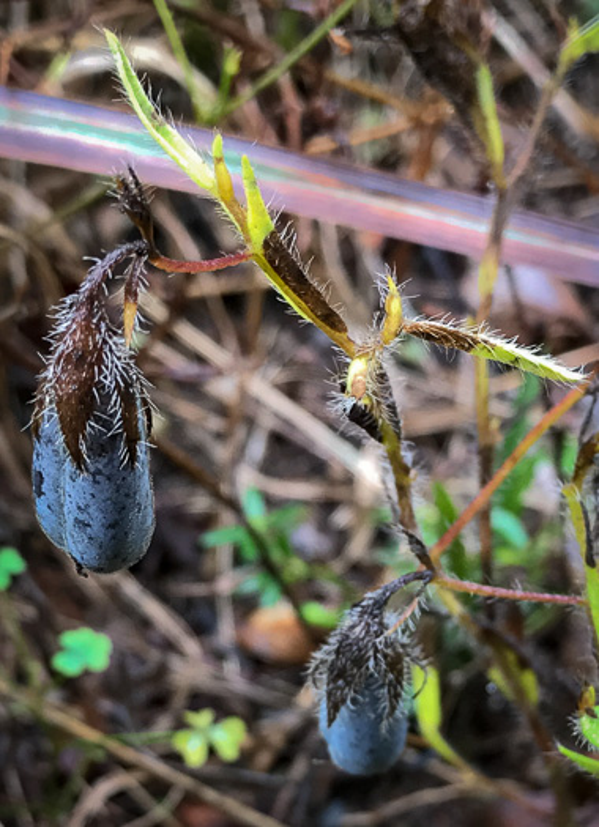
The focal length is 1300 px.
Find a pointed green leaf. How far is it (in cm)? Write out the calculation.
Pixel: (159, 122)
Edge pixels: (104, 29), (213, 196)
Apparent size = √((213 − 104)² + (196 − 29)²) = 199 px
True size ≈ 1.5 cm
Distance from the camera = focal length × true size / apparent size = 1300 × 1.5 / 199 = 9.8 cm
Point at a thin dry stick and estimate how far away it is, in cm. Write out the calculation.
Pixel: (508, 593)
Edge pixels: (434, 582), (585, 604)
Apparent size = √((585 − 434)² + (604 − 582)²) = 153 px
True size ≈ 1.4 cm
Distance from the camera = focal length × true size / apparent size = 1300 × 1.4 / 153 = 11.9 cm
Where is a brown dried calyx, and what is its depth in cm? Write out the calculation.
Pixel: (93, 367)
Edge pixels: (85, 470), (103, 259)
Apparent size = √((103 − 85)² + (470 − 259)²) = 212 px
True size ≈ 1.7 cm
Distance from the camera = focal length × true size / apparent size = 1300 × 1.7 / 212 = 10.4 cm
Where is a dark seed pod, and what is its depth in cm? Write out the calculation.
Pixel: (366, 682)
Edge pixels: (353, 774), (382, 586)
Apparent size = √((382 − 353)² + (774 − 586)²) = 190 px
True size ≈ 1.8 cm
Distance from the camera = focal length × true size / apparent size = 1300 × 1.8 / 190 = 12.3 cm
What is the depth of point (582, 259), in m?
0.140
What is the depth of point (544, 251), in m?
0.142
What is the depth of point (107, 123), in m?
0.134
